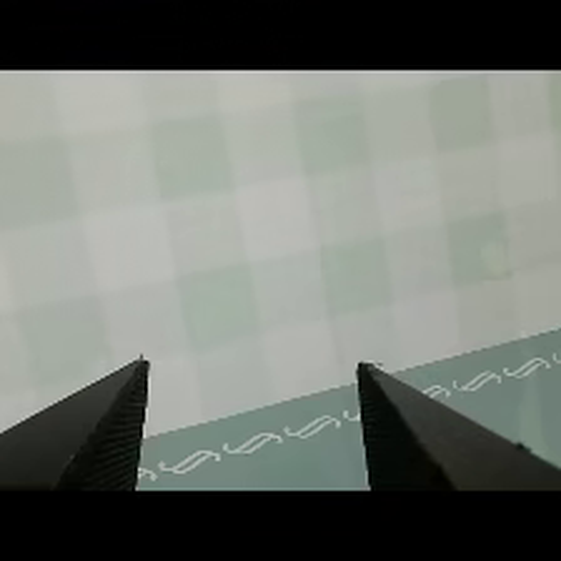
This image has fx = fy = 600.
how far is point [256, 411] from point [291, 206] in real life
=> Best guess: 110 millimeters.
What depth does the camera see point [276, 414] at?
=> I'd say 320 millimeters.
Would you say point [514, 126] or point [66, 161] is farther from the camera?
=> Point [514, 126] sits farther back.
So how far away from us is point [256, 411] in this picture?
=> Looks like 317 millimeters.
